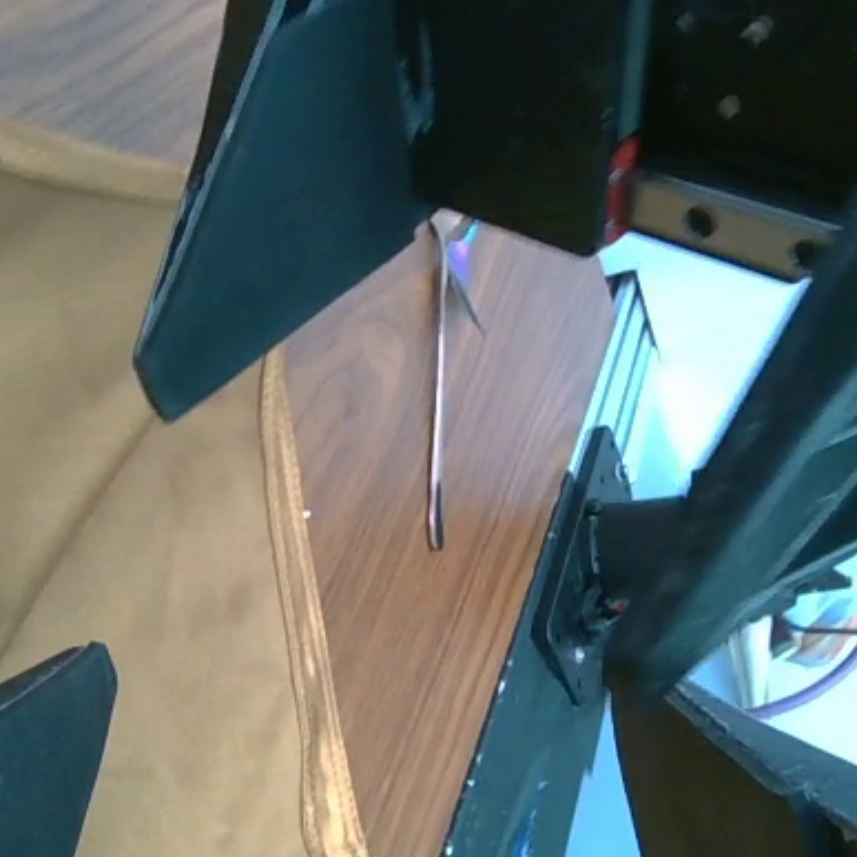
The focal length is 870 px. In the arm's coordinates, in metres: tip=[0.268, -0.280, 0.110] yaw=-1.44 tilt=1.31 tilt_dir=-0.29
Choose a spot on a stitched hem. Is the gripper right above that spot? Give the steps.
Stitched hem: at (49, 158)
Spot straight below the gripper: (5, 684)
Error right in the image ≈ -0.005 m, ignoring height (the point only appears right of the landing spot because of the viewpoint)
Error up in the image ≈ 0.136 m
Image right, in the arm's axes = (cos(yaw), sin(yaw)) = (cos(-1.44), sin(-1.44)) = (0.130, -0.991)
Image up, in the arm's axes = (-sin(yaw), cos(yaw)) = (0.991, 0.130)
Move = error right * image right + error up * image up = -0.005 * (0.130, -0.991) + 0.136 * (0.991, 0.130) = (0.134, 0.023) m
Goal = tip + move = (0.268, -0.280) + (0.134, 0.023) = (0.402, -0.257) m
Length of the move = sqrt(0.134^2 + 0.023^2) = 0.136 m
Lined up (within 0.02 m)? 0.136 >= 0.02, so no
